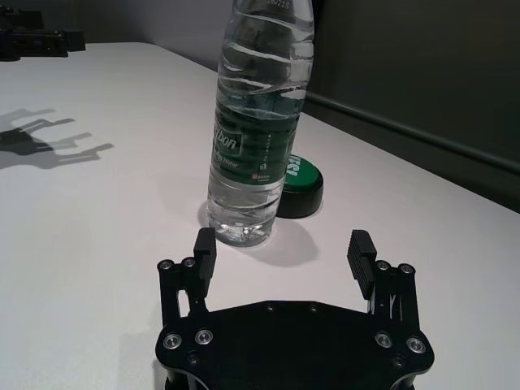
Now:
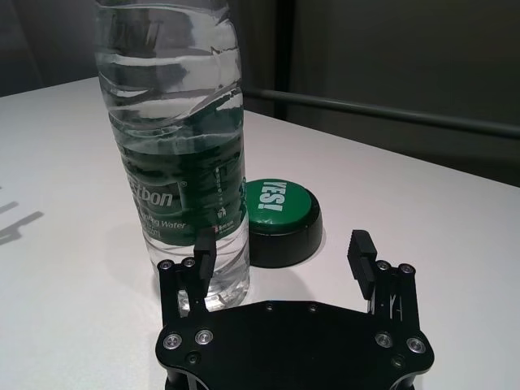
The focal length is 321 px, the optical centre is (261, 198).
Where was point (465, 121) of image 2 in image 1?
[443, 146]
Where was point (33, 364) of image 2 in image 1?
[127, 236]
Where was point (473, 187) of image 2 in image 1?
[434, 193]
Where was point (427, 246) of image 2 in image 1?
[391, 223]
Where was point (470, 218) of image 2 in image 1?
[426, 213]
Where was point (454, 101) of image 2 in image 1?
[440, 128]
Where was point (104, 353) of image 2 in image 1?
[172, 239]
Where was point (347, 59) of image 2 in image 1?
[358, 72]
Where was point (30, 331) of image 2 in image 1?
[121, 219]
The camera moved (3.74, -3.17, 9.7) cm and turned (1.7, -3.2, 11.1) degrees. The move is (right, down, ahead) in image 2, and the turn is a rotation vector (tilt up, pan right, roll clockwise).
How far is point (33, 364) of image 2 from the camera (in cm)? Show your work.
Match in image 1: (127, 236)
Lens distortion: small
Corrected for the turn = (127, 236) rotated by (-1.7, 3.2, -11.1) degrees = (157, 268)
Parallax in x = 157 - 33 = 124 px
Pixels from centre = 157 - 261 = -104 px
Depth = (focal length * move right - pixels from centre * move ahead) / parallax = (321 * 3.74 - (-104) * 9.7) / 124 = (1200.54 - (-1008.8)) / 124 = 2209.34 / 124 = 17.8 cm
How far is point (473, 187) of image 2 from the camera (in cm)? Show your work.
Match in image 1: (434, 193)
Lens distortion: small
Corrected for the turn = (434, 193) rotated by (-1.7, 3.2, -11.1) degrees = (454, 166)
Parallax in y = 166 - 187 = -21 px
Pixels from centre = 166 - 198 = -32 px
Depth = (focal length * move down - pixels from centre * move ahead) / parallax = (321 * (-3.17) - (-32) * 9.7) / (-21) = (-1017.57 - (-310.4)) / (-21) = -707.17 / (-21) = 33.7 cm
